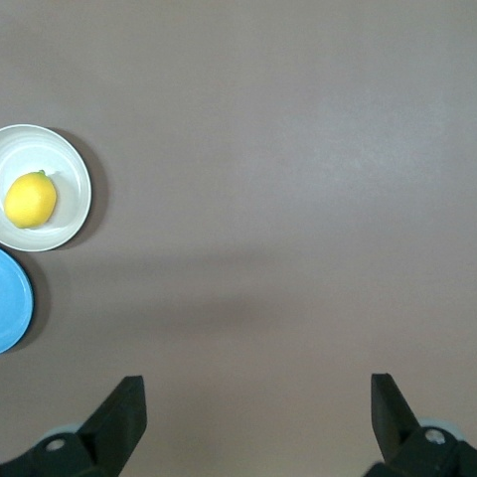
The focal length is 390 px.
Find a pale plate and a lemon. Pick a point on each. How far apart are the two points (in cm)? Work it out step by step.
Pale plate: at (18, 149), depth ≈ 59.9 cm
Lemon: at (31, 196), depth ≈ 56.4 cm
Difference in the image plane ≈ 9.0 cm
Depth difference = 59.9 - 56.4 = 3.5 cm
Total distance = √(difference in the image plane² + depth difference²) = √(9.0² + 3.5²) = 9.7 cm
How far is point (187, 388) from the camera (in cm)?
64.6
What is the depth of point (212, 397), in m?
0.647
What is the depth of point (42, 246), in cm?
60.5
